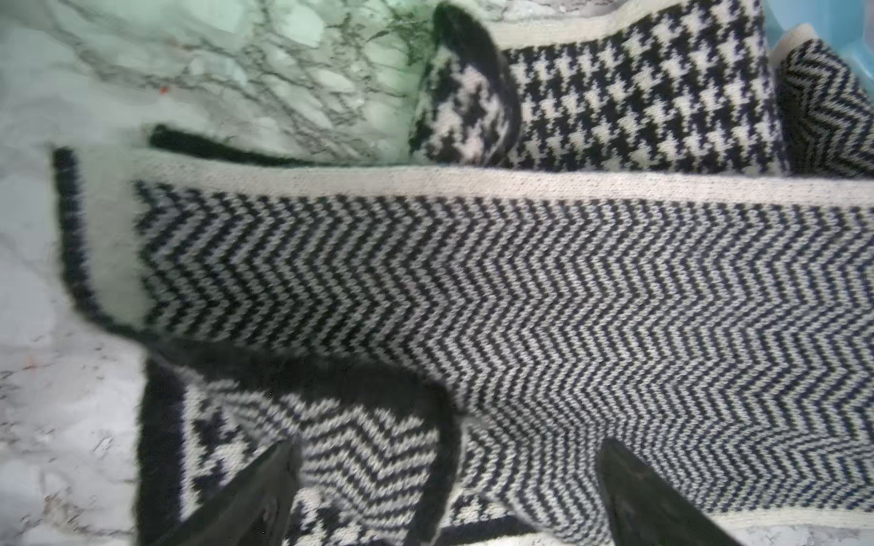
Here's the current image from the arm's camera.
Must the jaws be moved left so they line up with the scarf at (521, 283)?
No
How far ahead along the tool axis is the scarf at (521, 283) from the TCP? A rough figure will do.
92 mm
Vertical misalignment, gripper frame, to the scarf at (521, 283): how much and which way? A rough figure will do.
Up by 7 mm
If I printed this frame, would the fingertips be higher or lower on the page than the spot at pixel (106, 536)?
Higher
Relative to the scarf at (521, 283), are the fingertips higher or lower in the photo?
Lower
